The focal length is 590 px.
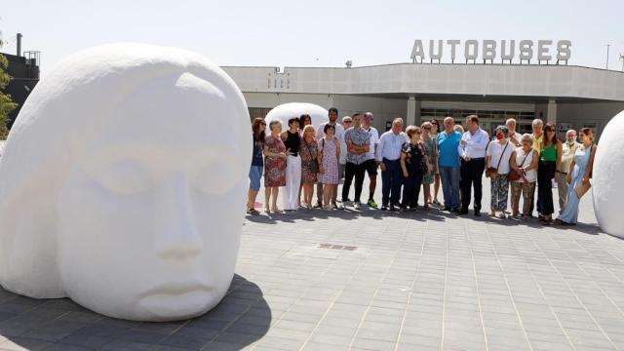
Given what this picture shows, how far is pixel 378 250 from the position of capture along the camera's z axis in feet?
25.5

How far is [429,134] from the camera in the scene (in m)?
11.8

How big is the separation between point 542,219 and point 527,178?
2.58 feet

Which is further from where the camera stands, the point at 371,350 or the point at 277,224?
the point at 277,224

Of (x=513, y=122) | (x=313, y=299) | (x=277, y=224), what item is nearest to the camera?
(x=313, y=299)

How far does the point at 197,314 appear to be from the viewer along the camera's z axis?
4.69m

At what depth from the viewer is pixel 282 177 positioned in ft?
34.3

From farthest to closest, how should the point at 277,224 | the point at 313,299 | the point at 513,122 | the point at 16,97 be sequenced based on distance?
the point at 16,97 > the point at 513,122 > the point at 277,224 > the point at 313,299

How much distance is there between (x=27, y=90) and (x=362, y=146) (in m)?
28.9

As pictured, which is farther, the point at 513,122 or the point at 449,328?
the point at 513,122

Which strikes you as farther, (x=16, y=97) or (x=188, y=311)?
(x=16, y=97)

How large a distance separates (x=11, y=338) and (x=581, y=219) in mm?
10283

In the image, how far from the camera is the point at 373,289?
19.3 feet

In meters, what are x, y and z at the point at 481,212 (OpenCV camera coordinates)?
(3.41, 0.74, 11.81)

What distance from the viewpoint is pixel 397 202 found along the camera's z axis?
37.6ft

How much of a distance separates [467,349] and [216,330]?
6.23 ft

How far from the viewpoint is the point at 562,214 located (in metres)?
10.5

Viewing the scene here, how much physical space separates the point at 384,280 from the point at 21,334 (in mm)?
3492

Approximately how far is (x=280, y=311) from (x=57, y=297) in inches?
75.6

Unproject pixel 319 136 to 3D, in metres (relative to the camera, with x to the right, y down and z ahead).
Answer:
(0.16, -0.85, 12.62)

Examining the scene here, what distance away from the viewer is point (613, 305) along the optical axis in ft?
18.7

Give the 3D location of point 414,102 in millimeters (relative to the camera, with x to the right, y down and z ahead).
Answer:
(6524, -4607, 37125)

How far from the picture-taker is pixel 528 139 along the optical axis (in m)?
10.5
